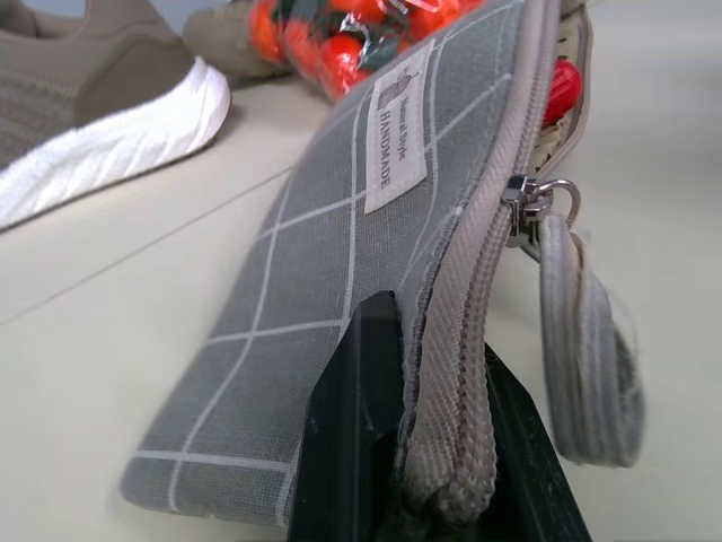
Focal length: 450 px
What depth does the camera see the spot at pixel column 600, row 312 at? Tell me briefly.
Answer:
About 0.065 m.
Relative to the spot at pixel column 147, row 456, how far back does the spot at pixel column 96, row 95 sit? Tell me briefly.
Answer:
The spot at pixel column 96, row 95 is farther by 0.144 m.
Is the spot at pixel column 45, row 26 farther from the camera than the spot at pixel column 228, row 464, or is it the other way around? Tell me briefly.
Answer:
The more distant is the spot at pixel column 45, row 26.
How much is the distance from the spot at pixel column 600, row 312 to the spot at pixel column 476, row 166? Tell me briefly.
Answer:
Close to 0.037 m.
Which has the lower depth value, the spot at pixel column 552, row 254 or the spot at pixel column 476, row 166? Tell me briefly.
Answer:
The spot at pixel column 552, row 254, I think.
Work out how far the spot at pixel column 147, row 456 is from the spot at pixel column 552, row 254. Tell me briefly.
Answer:
roughly 0.114 m
